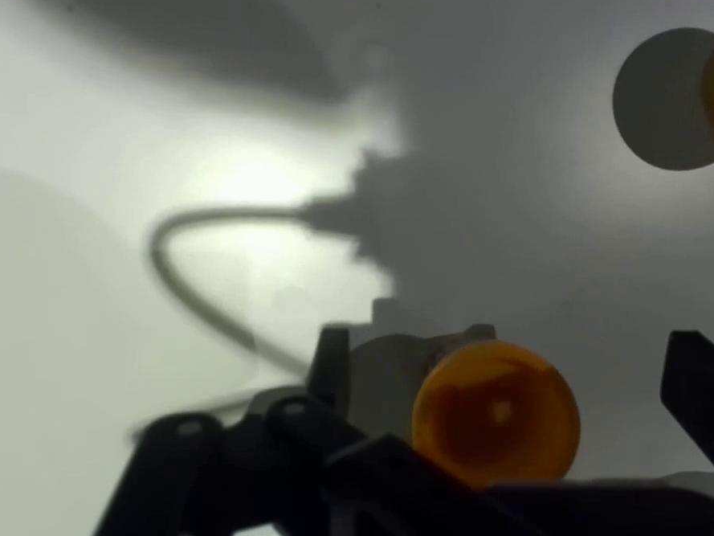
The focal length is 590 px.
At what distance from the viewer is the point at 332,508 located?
9.7 centimetres

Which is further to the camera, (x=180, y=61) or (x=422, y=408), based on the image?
(x=180, y=61)

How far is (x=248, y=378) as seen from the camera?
231 millimetres

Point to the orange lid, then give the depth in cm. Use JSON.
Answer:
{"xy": [495, 415], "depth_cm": 17.7}

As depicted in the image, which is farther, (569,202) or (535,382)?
(569,202)

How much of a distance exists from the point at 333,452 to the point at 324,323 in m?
0.133

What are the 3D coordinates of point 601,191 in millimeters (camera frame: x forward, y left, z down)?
(220, -94, -29)

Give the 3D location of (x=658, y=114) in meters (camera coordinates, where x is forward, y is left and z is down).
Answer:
(0.217, -0.115, -0.058)

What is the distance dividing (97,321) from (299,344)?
0.076 meters

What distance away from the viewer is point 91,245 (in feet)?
0.745

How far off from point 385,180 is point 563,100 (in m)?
0.073

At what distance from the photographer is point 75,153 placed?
0.733ft

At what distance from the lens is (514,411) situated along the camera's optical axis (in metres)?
0.176

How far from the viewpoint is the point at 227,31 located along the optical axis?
218 mm

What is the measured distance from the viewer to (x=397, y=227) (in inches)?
8.81

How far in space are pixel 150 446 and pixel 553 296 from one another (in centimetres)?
16.5

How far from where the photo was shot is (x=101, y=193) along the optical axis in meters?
0.225
